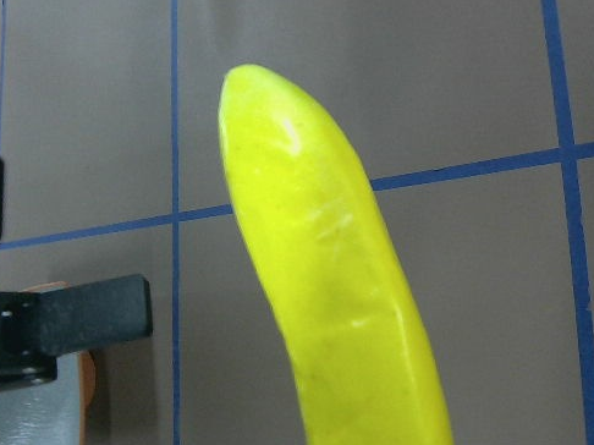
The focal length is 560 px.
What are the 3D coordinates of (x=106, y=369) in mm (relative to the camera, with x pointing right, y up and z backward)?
(-219, -171, -669)

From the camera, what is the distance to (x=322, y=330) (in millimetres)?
139

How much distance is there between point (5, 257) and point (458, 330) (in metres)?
0.684

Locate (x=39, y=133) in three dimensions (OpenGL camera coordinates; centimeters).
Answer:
(-35.5, 12.3, -80.3)

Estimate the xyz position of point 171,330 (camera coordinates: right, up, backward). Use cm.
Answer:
(-13.2, -11.4, -60.6)

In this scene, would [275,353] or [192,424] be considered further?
[192,424]

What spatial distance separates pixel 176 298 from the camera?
0.605 m

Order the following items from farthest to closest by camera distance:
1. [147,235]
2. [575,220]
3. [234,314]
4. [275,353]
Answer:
[147,235] → [234,314] → [275,353] → [575,220]

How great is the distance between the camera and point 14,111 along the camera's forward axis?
33.55 inches

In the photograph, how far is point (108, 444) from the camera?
65.7 centimetres

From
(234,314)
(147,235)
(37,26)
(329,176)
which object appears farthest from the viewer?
(37,26)

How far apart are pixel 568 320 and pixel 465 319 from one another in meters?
0.073

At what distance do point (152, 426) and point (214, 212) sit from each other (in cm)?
24.0

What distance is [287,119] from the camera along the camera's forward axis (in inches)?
5.71

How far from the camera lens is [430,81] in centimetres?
44.0

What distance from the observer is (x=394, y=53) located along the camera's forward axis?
18.26 inches

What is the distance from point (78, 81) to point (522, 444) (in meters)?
0.667

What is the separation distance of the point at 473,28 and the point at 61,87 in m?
0.574

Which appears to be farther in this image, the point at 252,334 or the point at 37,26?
the point at 37,26

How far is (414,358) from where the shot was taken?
13.1 centimetres

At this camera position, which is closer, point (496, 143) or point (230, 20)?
point (496, 143)

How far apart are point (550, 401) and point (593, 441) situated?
3.4 centimetres

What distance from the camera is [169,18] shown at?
648mm
